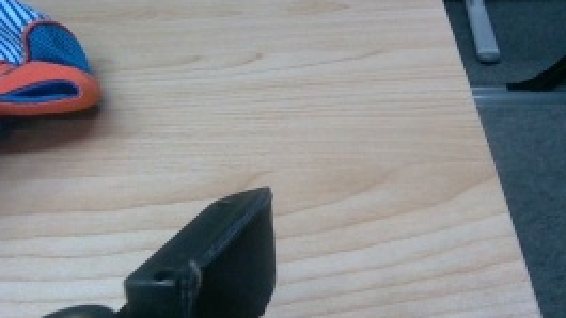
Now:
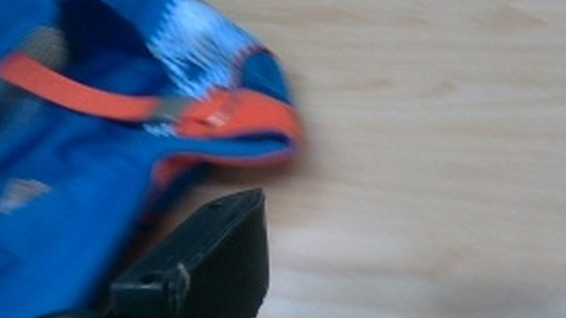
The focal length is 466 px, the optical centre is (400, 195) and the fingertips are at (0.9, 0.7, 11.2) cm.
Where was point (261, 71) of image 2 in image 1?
[53, 42]
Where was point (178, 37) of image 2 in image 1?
out of view
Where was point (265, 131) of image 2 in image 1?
[51, 84]
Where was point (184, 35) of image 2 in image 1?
out of view
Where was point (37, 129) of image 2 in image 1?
out of view
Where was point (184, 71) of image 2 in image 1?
out of view
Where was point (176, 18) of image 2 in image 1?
out of view
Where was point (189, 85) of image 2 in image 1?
out of view
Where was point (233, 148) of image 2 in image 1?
[13, 102]
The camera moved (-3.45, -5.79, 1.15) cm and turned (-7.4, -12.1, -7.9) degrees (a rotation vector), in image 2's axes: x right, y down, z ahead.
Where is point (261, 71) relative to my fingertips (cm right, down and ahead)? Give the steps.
Same point in image 1: (53, 42)
Lens distortion: small
Corrected for the turn = (53, 42) rotated by (7.4, 12.1, 7.9) degrees = (198, -43)
Parallax in y = -43 - 71 = -114 px
Pixels from centre = -43 - 195 = -238 px
Depth = (focal length × move down - pixels from centre × move ahead) / parallax = (466 × (-5.79) - (-238) × 1.15) / (-114) = (-2698.14 - (-273.7)) / (-114) = -2424.44 / (-114) = 21.3 cm
Right of the camera = (x - centre x) × depth / focal length = (261 - 400) × 21.3 / 466 = -6.4 cm
Down from the camera = (y - centre y) × depth / focal length = (71 - 195) × 21.3 / 466 = -5.7 cm
From the fingertips = (right, down, depth) - fingertips = (-6.4, -5.7, 21.3) - (0.9, 0.7, 11.2) = (-7.3, -6.4, 10.1) cm
Between the fingers? no
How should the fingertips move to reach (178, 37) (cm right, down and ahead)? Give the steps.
Same point in image 1: out of view, so can't triangulate
Depth by eye ≈ 21.8 cm
Right of the camera ≈ -10.5 cm
Down from the camera ≈ -7.5 cm
From the fingertips = (right, down, depth) - fingertips = (-10.5, -7.5, 21.8) - (0.9, 0.7, 11.2) = (-11.4, -8.2, 10.6) cm
Between the fingers? no
